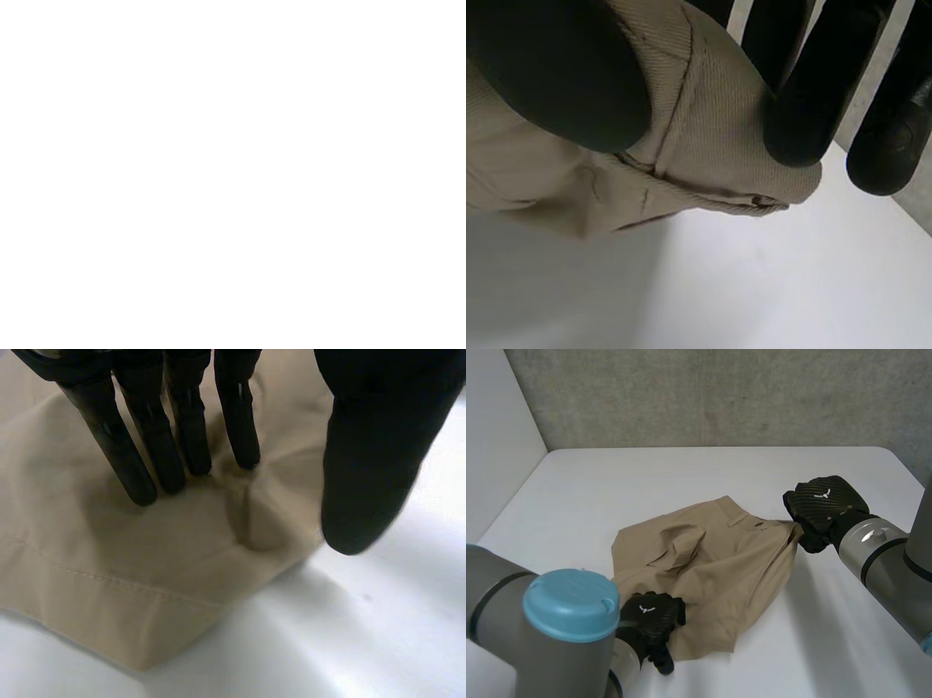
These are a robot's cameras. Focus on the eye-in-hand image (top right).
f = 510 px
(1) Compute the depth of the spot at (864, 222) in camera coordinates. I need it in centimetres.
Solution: 58.0 cm
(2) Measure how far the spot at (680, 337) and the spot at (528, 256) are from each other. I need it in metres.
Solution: 0.101 m
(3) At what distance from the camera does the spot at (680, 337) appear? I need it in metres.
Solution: 0.310 m
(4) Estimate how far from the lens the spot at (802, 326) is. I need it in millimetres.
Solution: 389 mm
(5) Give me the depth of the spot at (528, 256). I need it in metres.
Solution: 0.289 m
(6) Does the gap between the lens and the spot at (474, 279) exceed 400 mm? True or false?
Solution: false
